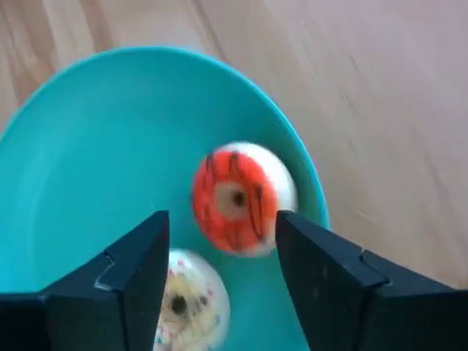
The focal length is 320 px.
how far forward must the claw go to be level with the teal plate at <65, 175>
roughly 8.1 centimetres

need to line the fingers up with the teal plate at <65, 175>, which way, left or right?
left

